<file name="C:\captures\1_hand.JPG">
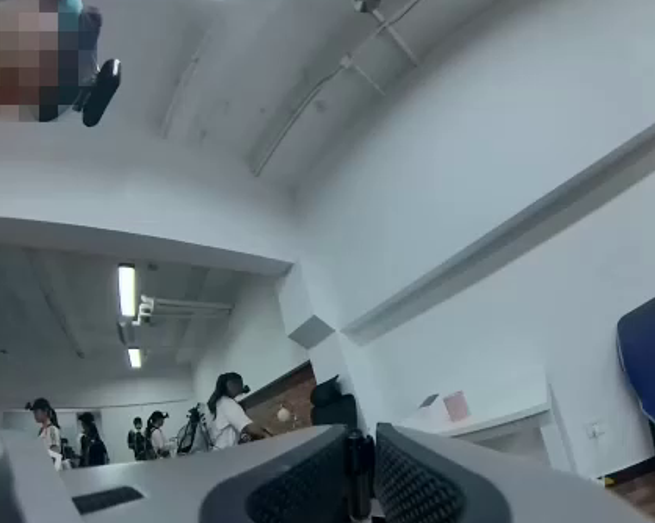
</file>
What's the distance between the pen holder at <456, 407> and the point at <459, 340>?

about 0.56 metres

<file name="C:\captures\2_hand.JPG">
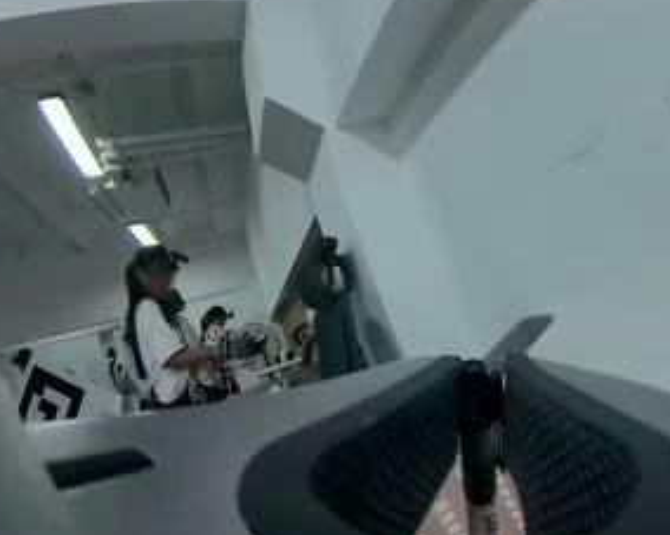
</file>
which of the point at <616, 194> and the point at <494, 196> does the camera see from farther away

the point at <494, 196>

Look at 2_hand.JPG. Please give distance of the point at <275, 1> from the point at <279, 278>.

about 2.70 metres

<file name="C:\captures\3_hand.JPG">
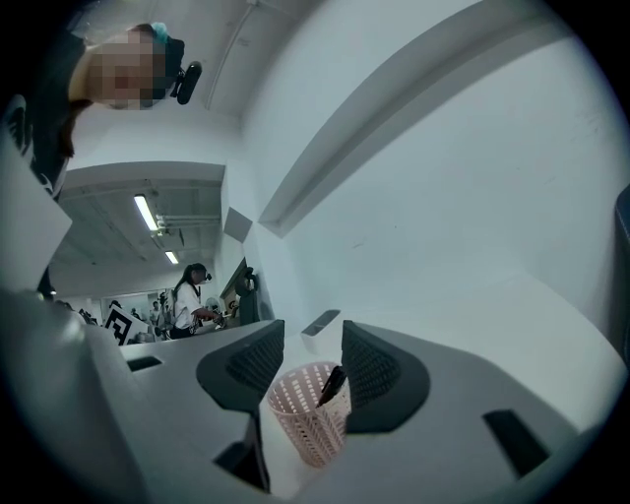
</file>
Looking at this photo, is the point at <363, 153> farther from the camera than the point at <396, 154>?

yes

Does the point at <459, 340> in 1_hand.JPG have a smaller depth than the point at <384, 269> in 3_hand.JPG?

no

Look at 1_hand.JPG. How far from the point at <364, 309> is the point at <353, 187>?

about 0.98 metres

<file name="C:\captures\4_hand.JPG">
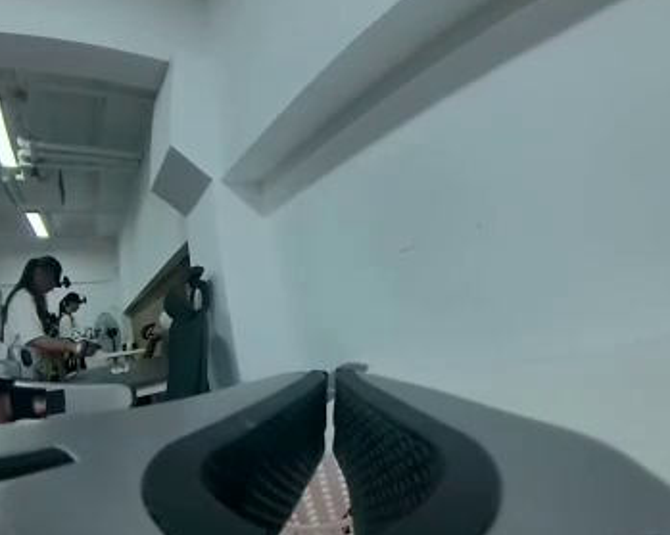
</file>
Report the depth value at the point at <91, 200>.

about 3.79 metres

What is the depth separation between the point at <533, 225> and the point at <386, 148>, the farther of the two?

about 0.20 metres

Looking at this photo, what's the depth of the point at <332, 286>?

about 0.86 metres

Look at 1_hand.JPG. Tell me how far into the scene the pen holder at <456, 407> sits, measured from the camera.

about 0.68 metres

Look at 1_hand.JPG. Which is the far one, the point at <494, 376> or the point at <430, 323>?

the point at <430, 323>

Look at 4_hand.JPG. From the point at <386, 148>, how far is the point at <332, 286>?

about 0.42 metres

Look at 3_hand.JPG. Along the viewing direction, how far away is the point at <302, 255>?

about 0.92 metres

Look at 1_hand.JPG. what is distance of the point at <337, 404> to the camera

about 1.36 metres

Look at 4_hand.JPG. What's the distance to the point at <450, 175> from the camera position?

about 0.56 metres

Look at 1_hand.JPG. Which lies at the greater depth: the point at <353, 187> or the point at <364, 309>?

the point at <353, 187>

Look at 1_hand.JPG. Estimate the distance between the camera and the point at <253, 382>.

about 2.79 metres

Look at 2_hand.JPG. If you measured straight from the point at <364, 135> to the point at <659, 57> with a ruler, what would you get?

about 0.86 metres

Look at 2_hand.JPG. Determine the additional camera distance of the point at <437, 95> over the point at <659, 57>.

about 0.50 metres

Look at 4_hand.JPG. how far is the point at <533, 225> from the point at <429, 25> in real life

about 0.47 metres

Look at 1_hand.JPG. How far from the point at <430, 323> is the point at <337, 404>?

about 0.81 metres

